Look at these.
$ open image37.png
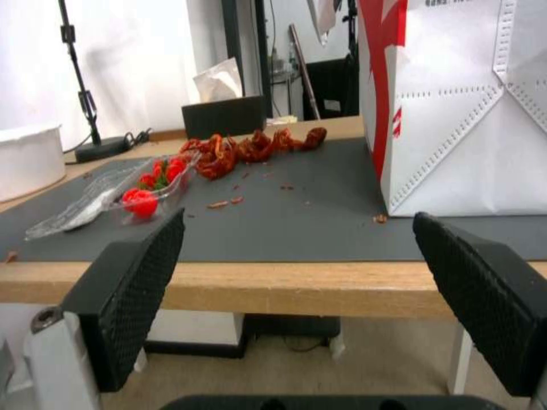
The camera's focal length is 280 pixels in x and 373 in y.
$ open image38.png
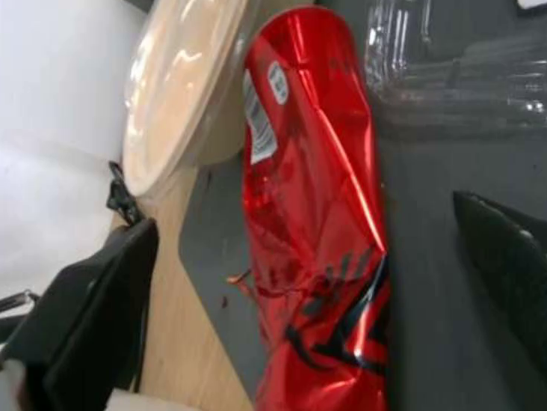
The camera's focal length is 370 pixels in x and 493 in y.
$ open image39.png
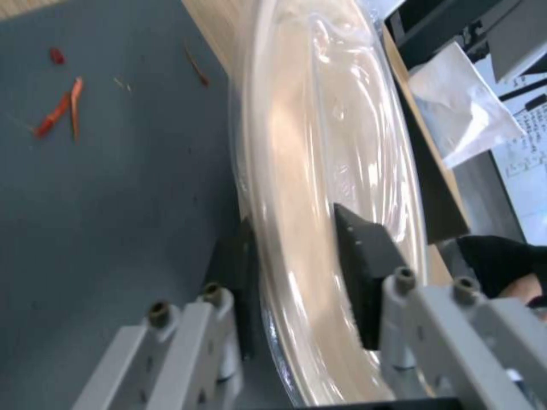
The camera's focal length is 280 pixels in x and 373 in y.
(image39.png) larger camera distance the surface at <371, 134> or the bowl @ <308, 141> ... surface at <371, 134>
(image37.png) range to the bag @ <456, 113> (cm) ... 26.4
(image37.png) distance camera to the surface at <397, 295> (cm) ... 22.0
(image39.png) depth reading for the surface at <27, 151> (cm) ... 11.8
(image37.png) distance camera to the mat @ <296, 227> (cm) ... 31.8
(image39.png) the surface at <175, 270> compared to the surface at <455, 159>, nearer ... surface at <175, 270>
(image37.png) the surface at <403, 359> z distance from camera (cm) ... 111.9
